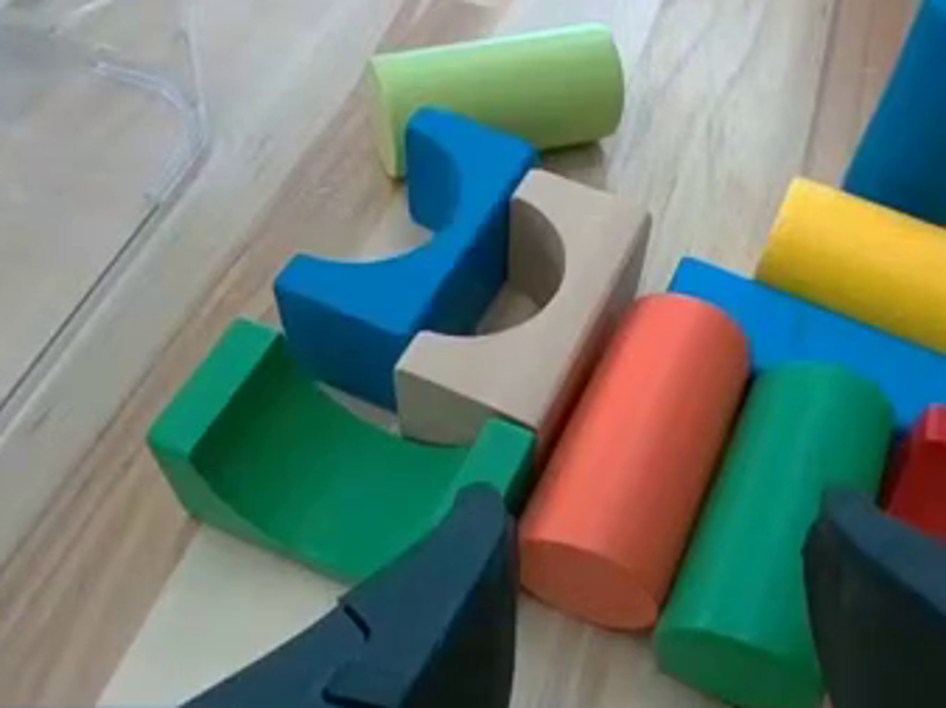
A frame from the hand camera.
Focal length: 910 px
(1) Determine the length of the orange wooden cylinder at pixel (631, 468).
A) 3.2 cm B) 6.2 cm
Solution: B) 6.2 cm
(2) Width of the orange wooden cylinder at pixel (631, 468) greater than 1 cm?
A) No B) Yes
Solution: B) Yes
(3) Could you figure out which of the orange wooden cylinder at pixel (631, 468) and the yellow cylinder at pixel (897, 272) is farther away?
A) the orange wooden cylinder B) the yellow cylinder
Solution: B) the yellow cylinder
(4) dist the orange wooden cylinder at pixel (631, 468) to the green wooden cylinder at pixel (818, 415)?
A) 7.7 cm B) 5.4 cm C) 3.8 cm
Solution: C) 3.8 cm
